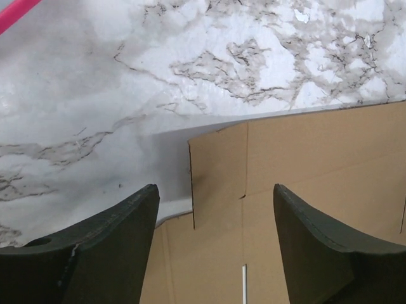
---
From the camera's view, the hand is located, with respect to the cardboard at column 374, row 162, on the left.
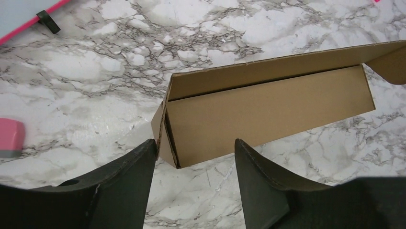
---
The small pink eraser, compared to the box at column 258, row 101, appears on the left side in the image.
